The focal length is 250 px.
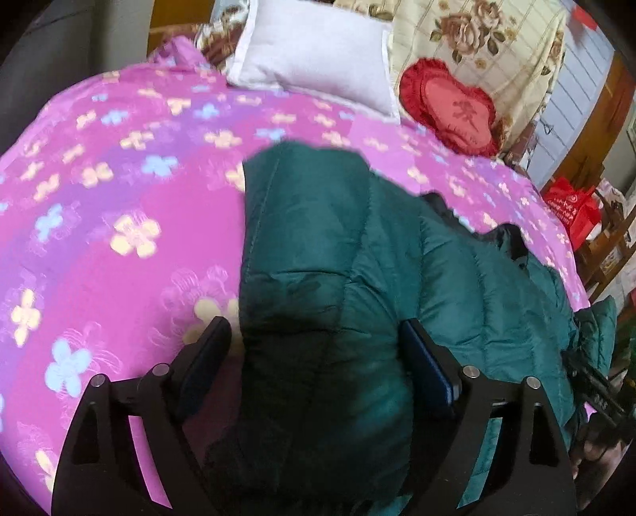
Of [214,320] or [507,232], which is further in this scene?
[507,232]

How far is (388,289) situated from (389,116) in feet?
1.853

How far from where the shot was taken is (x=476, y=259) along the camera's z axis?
13.5 centimetres

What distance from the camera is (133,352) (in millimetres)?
94

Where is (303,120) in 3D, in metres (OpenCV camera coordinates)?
(-0.016, -0.206, 0.319)

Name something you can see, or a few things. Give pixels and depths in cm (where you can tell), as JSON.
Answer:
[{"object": "red heart-shaped cushion", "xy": [453, 106], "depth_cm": 59.8}, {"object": "white pillow", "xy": [318, 52], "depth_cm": 38.5}, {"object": "pink flowered bed cover", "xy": [119, 198], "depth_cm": 14.7}, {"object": "red bag", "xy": [572, 206]}]

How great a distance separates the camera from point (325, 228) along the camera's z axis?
9.9 centimetres

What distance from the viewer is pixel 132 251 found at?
0.127 meters

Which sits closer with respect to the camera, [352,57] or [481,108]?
[352,57]

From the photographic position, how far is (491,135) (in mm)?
655

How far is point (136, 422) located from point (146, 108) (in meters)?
0.372

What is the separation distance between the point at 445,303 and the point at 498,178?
0.737m

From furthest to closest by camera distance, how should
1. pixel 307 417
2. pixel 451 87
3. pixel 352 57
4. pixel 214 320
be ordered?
pixel 451 87 > pixel 352 57 > pixel 214 320 > pixel 307 417

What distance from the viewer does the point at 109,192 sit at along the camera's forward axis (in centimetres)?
14.6

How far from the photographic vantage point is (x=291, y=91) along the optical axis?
16.09 inches

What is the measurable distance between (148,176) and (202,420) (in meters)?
0.192

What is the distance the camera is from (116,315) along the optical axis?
10.1 centimetres

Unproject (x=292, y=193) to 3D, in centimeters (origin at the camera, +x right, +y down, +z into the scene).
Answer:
(-1.0, -3.0, 10.8)
